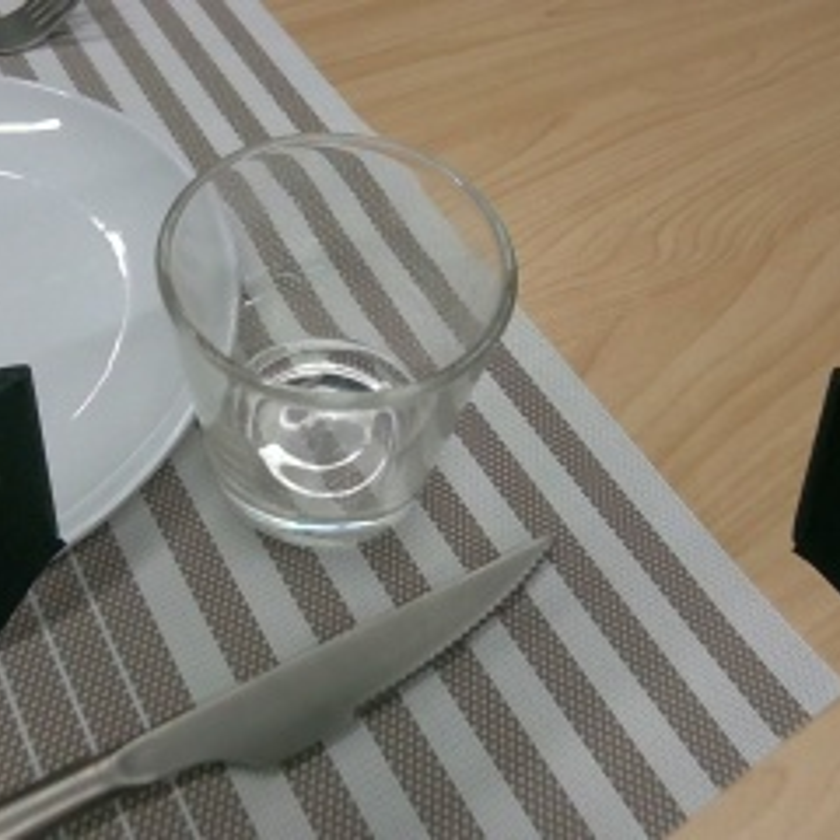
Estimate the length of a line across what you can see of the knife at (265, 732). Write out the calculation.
Physical size ≈ 2.0 cm
Opposite edges: (243, 686), (280, 761)
Apparent size = sqrt((280 - 243)^2 + (761 - 686)^2) = 84 px
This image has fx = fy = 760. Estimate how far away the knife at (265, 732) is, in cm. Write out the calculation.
Depth = focal length * physical size / apparent size = 760 * 2.0 / 84 = 18.1 cm
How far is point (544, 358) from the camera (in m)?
0.25
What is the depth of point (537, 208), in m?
0.29
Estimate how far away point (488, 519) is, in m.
0.22
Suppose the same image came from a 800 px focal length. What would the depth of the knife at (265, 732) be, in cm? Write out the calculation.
Depth = focal length * physical size / apparent size = 800 * 2.0 / 84 = 19.0 cm
